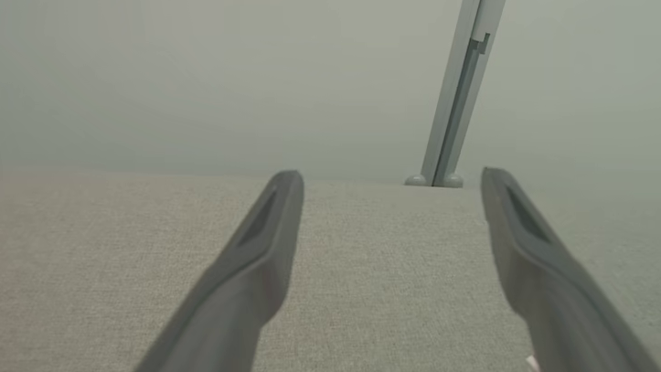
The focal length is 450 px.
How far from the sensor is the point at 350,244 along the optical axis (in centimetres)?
34.9

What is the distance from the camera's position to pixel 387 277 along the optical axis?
31.7 cm

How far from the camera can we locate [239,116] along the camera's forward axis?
68.6 centimetres

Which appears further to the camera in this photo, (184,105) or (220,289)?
(184,105)

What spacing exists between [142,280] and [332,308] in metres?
0.117

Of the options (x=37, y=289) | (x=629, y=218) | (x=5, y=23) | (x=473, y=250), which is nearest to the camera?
(x=37, y=289)

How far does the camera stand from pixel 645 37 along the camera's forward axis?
0.689 m

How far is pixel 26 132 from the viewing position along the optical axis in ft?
2.169

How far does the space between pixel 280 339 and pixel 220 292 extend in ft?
0.652

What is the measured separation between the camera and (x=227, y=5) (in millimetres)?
608

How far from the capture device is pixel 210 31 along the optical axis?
623 millimetres

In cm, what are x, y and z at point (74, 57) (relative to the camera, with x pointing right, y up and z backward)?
(-33.2, 17.0, -62.0)

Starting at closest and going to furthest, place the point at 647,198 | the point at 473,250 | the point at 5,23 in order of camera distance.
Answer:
the point at 473,250
the point at 5,23
the point at 647,198

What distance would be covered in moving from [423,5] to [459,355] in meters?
0.523

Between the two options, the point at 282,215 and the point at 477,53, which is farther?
the point at 477,53

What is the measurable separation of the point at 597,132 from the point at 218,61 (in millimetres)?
674

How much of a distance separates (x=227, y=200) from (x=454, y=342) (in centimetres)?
22.5

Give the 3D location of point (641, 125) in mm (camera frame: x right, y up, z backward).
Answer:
(597, 113, -774)

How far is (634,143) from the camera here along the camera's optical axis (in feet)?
2.602

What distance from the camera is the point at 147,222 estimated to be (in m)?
0.355

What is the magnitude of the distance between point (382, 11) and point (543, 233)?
0.610 meters

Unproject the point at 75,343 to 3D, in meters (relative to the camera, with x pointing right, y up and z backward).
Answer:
(-0.128, -0.079, -0.250)

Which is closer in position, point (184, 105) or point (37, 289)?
point (37, 289)
